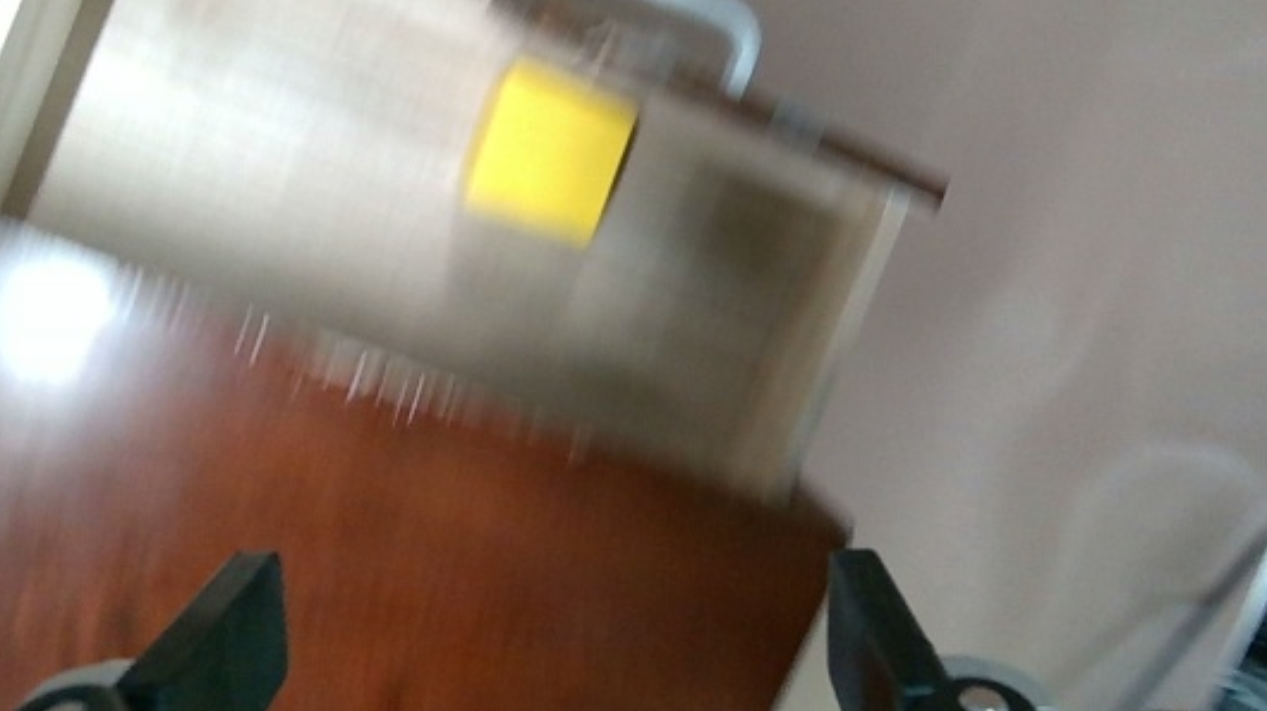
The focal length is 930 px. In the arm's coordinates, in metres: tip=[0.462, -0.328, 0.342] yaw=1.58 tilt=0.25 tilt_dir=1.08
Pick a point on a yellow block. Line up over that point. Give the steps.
Yellow block: at (547, 154)
Going straight down, the gripper lands at: (462, 299)
Gap right in the picture ≈ 0.035 m
Gap up in the picture ≈ 0.059 m
Picture right, in the arm's axes = (cos(yaw), sin(yaw)) = (cos(1.58), sin(1.58)) = (-0.009, 1.000)
Picture up, in the arm's axes = (-sin(yaw), cos(yaw)) = (-1.000, -0.009)
Move = gap right · picture right + gap up · picture up = 0.035 · (-0.009, 1.000) + 0.059 · (-1.000, -0.009) = (-0.059, 0.034) m
Goal = tip + move = (0.462, -0.328) + (-0.059, 0.034) = (0.403, -0.294) m
Distance to move = √((-0.059)² + 0.034²) = 0.068 m
Lined up before the move (within 0.02 m)? 0.068 ≥ 0.02, so no
